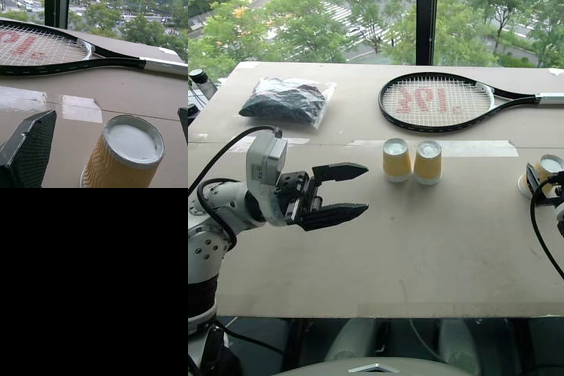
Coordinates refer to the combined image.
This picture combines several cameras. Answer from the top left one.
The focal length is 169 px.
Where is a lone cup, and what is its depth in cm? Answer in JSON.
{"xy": [122, 162], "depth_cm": 12.0}
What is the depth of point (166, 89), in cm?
38.1
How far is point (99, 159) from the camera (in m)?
0.137
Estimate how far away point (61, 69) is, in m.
0.334
